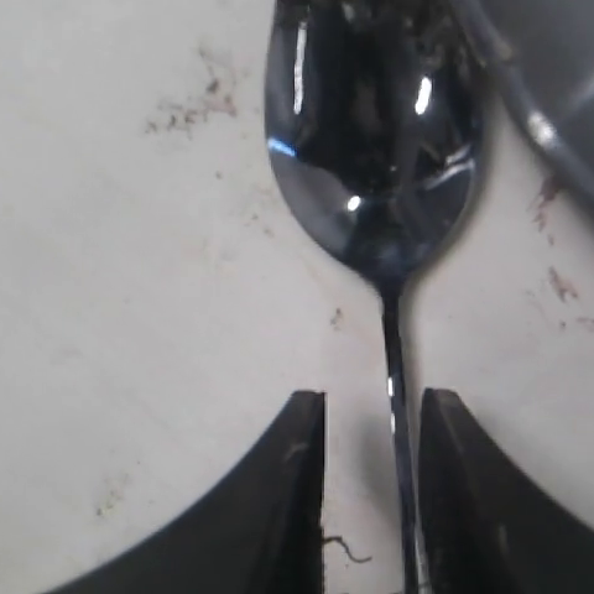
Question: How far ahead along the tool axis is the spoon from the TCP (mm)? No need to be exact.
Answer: 7mm

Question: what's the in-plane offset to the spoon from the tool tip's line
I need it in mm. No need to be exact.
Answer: 0mm right and 59mm up

